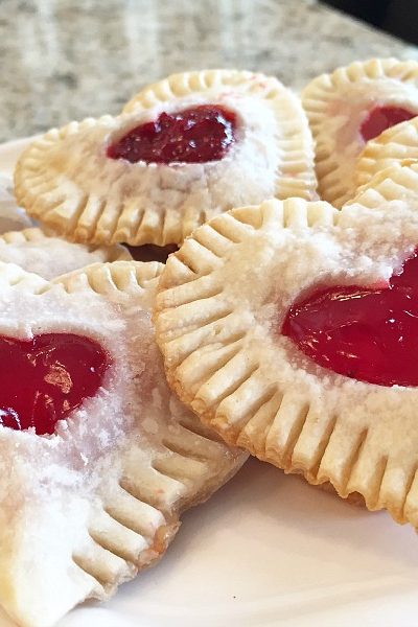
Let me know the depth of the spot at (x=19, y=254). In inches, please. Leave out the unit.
13.4
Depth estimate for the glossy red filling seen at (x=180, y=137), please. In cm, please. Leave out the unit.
34.7
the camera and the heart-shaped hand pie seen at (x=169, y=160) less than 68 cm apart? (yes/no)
yes
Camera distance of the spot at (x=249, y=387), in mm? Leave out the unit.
280
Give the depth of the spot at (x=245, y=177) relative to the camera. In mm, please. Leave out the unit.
340
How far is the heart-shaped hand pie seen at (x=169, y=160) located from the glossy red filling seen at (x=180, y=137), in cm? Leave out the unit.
0.8
